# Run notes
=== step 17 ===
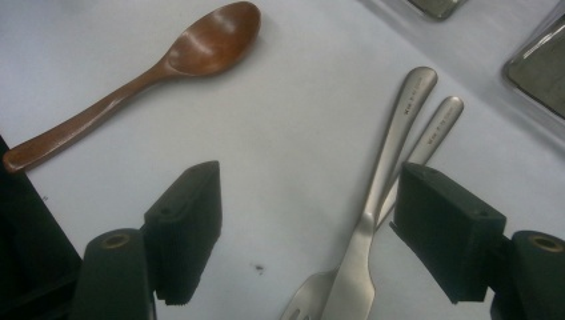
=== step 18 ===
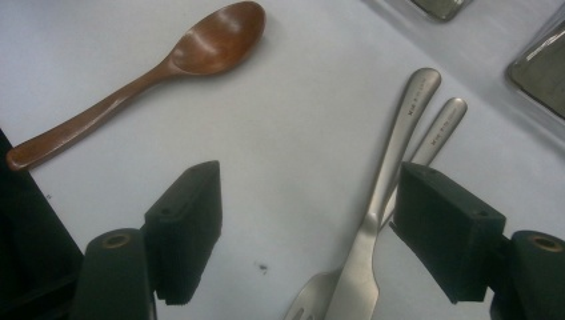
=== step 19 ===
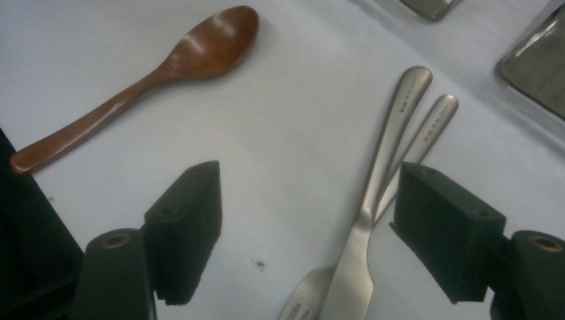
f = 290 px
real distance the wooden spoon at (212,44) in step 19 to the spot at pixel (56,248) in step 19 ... 0.160 m
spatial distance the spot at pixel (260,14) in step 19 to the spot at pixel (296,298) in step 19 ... 0.191 m
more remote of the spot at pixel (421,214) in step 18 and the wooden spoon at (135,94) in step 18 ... the wooden spoon at (135,94) in step 18
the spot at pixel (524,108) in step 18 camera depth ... 0.180 m
